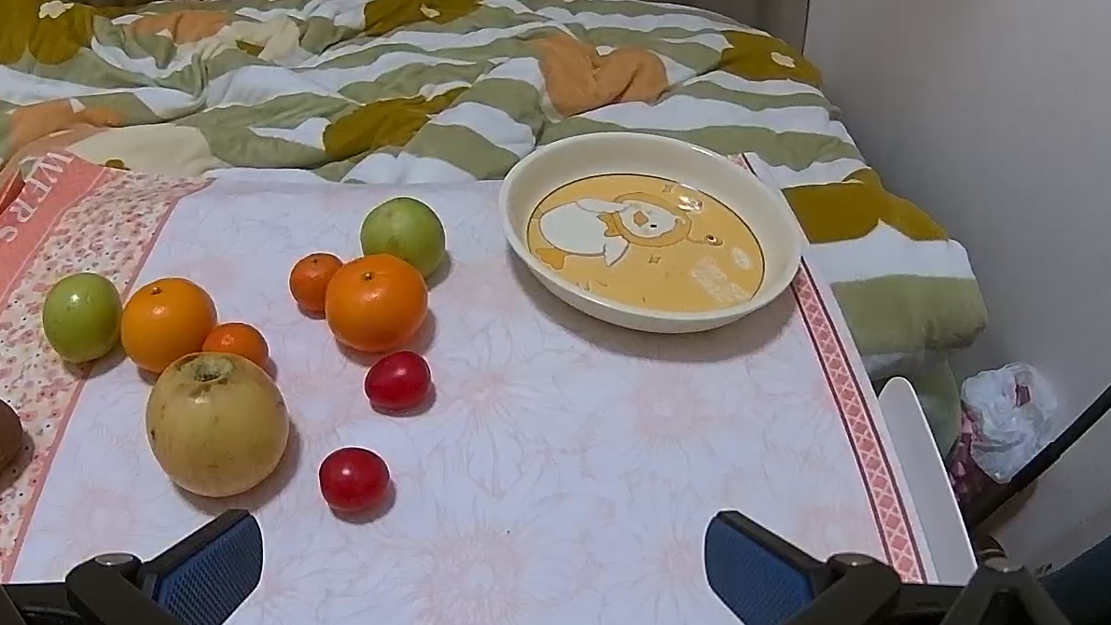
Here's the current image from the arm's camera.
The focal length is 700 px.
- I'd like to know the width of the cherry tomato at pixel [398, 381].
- My estimate is 0.036 m.
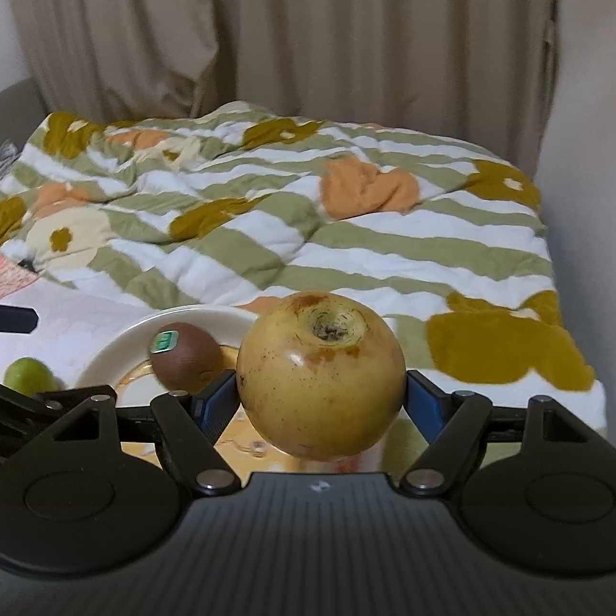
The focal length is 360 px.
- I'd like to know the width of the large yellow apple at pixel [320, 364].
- My estimate is 0.059 m.
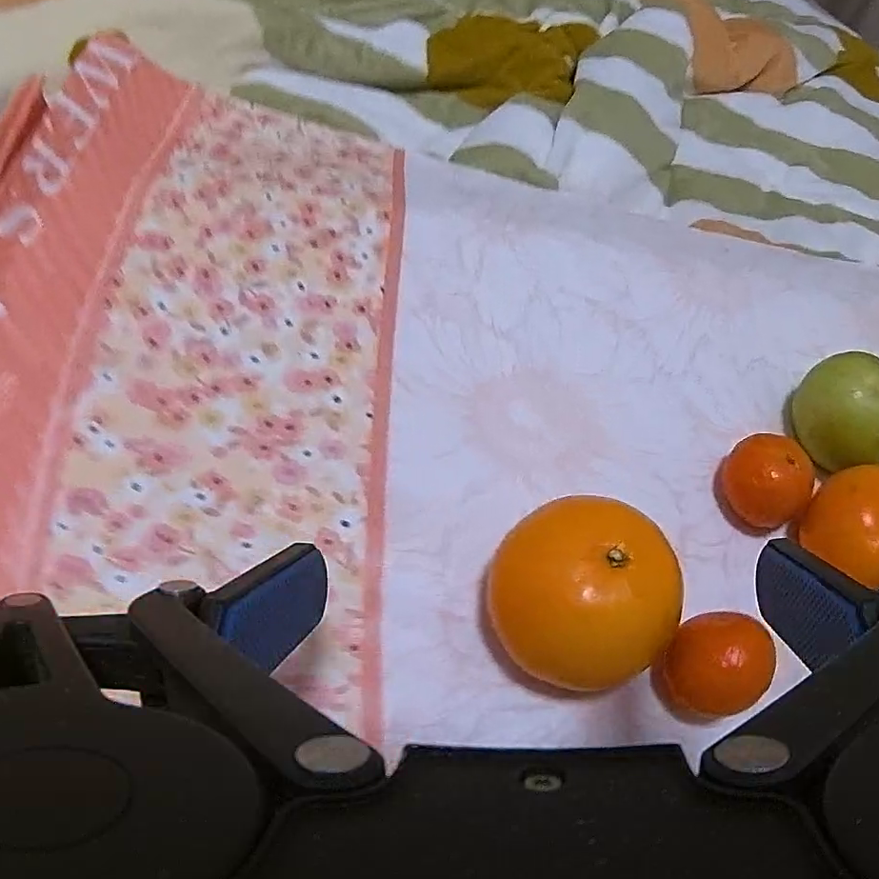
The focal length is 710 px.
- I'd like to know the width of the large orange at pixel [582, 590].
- My estimate is 0.057 m.
